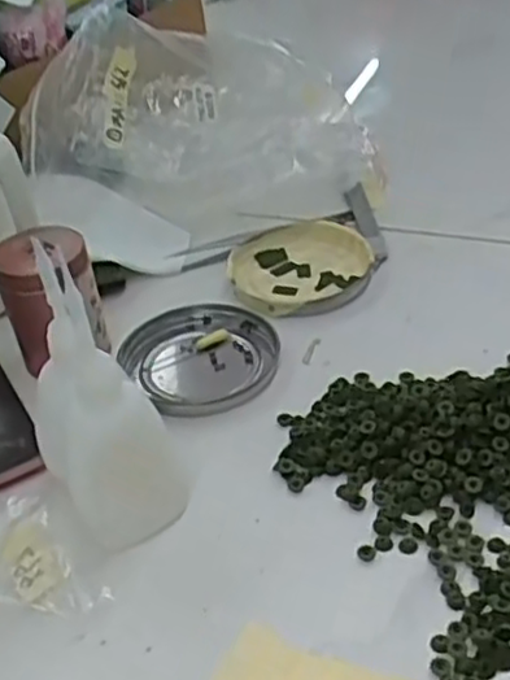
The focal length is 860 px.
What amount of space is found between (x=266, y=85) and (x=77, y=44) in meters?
0.12

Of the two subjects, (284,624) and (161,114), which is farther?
(161,114)

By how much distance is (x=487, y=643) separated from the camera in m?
0.29

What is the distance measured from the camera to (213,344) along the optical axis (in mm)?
444

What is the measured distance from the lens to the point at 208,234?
530 mm

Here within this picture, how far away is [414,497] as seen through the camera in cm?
34.3

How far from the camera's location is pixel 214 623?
0.31 meters

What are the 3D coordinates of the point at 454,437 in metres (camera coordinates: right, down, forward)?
(0.083, 0.041, 0.354)

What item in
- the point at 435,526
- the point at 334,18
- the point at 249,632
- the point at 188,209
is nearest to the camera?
the point at 249,632

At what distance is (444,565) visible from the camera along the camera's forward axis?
319 mm

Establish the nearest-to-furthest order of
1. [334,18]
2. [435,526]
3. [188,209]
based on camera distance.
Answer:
1. [435,526]
2. [188,209]
3. [334,18]

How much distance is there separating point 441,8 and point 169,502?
78.3cm

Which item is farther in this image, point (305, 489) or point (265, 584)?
point (305, 489)

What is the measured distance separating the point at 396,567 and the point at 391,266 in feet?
0.70

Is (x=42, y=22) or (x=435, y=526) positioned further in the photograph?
(x=42, y=22)

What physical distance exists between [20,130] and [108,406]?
290 millimetres

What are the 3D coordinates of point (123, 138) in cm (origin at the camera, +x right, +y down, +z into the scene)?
(-7.8, -12.0, 52.7)

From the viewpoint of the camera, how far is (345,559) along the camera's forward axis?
326 millimetres

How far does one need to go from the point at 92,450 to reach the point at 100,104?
0.29m

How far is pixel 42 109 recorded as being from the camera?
52.3cm

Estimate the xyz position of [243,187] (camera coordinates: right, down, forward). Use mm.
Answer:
(-7, -95, 554)

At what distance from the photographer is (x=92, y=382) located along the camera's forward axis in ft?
1.03

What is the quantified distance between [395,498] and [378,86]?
45.0 cm
